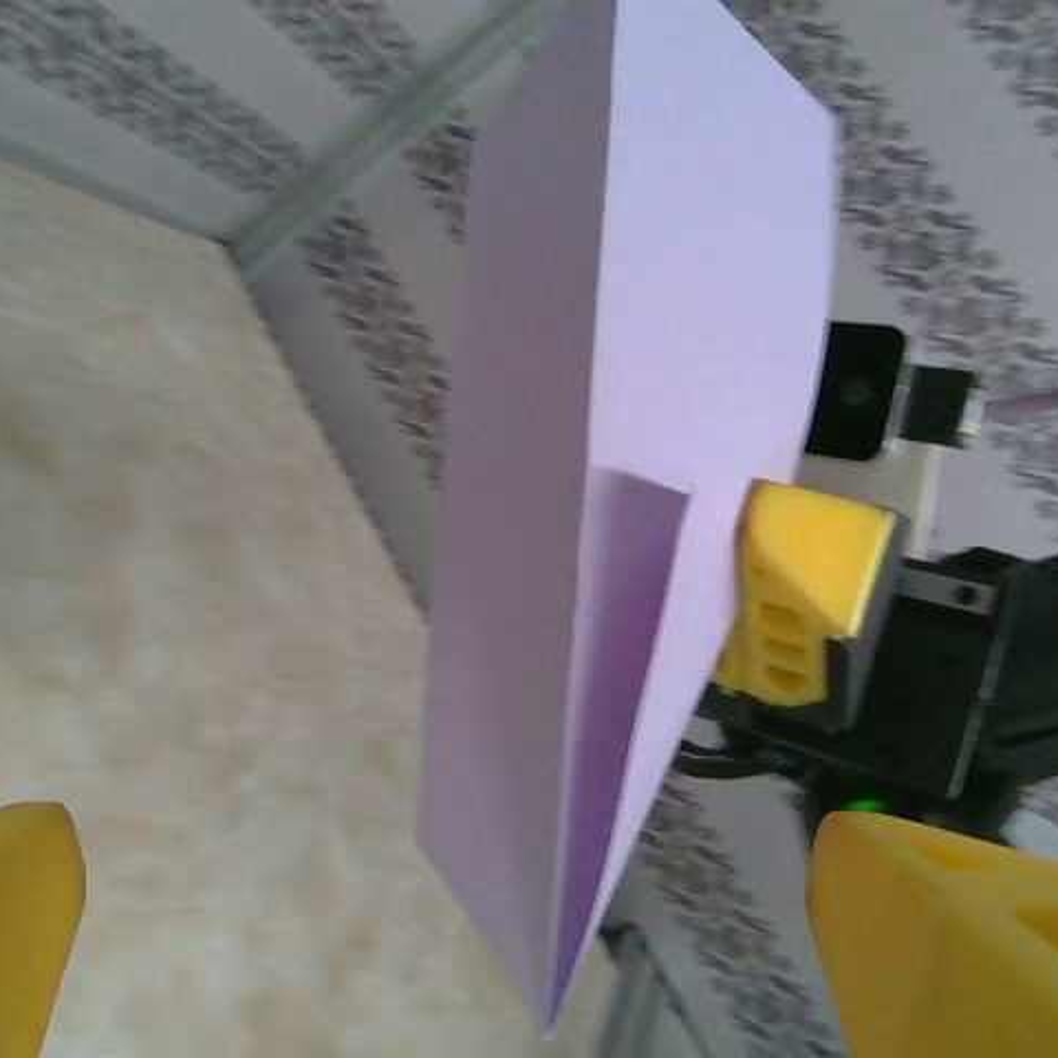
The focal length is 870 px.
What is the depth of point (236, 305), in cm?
74.7
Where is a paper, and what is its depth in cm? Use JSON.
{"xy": [651, 214], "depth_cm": 14.0}
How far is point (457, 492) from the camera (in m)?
0.177
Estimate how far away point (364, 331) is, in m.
0.822
